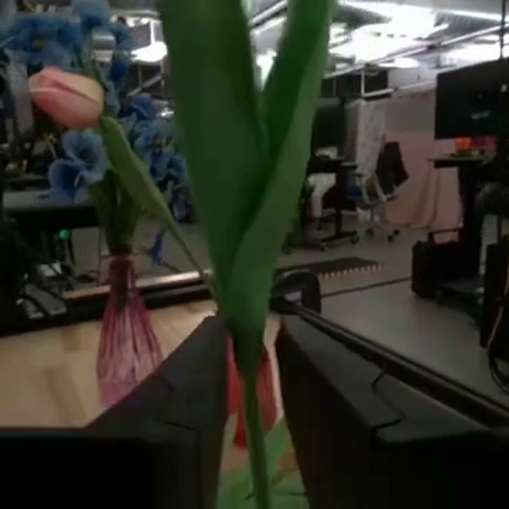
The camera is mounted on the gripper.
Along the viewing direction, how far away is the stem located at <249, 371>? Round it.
around 4 in

